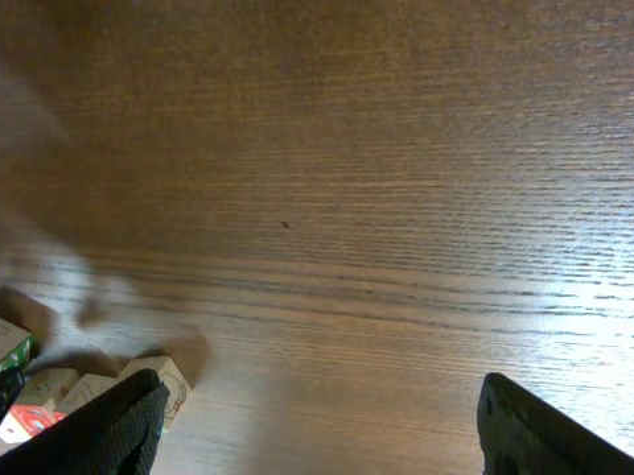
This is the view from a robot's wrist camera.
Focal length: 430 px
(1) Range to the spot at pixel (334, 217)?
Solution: Roughly 17.4 cm from the viewpoint.
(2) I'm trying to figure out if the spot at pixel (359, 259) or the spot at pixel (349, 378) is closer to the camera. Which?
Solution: The spot at pixel (359, 259) is the nearer one.
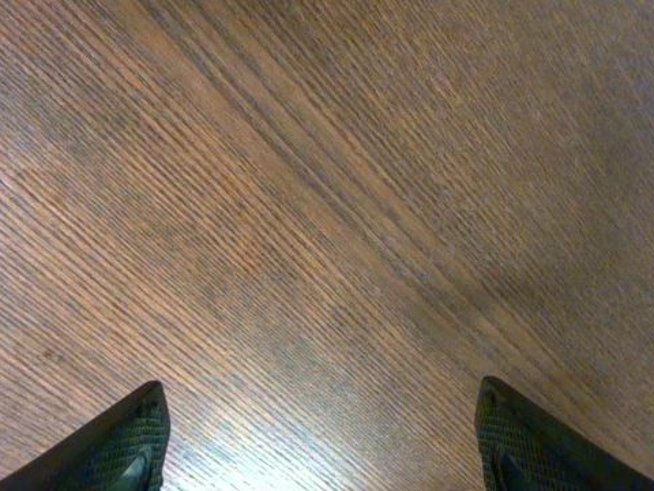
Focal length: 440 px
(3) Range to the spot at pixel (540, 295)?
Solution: Roughly 18.0 cm from the viewpoint.
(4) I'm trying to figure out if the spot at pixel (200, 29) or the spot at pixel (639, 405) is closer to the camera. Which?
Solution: The spot at pixel (200, 29) is the nearer one.
